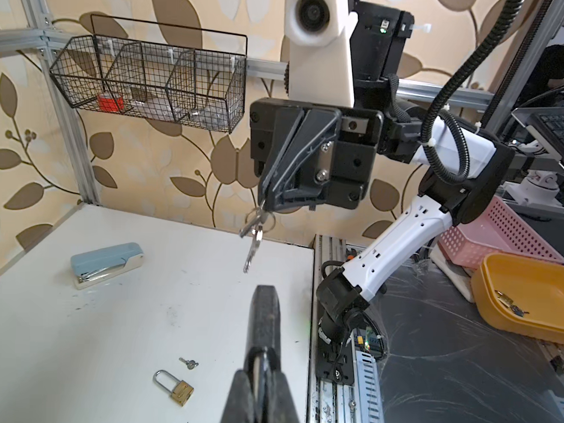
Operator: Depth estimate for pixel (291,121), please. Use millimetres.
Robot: Pixel (291,121) sits about 202 millimetres away.
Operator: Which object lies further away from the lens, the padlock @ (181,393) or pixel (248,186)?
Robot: Pixel (248,186) sits farther back.
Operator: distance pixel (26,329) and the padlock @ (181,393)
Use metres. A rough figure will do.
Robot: I'd say 0.34 metres.
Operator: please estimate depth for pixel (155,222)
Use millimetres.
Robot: Roughly 806 millimetres.
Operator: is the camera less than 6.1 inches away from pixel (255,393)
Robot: Yes.
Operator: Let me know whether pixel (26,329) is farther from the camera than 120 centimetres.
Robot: No.
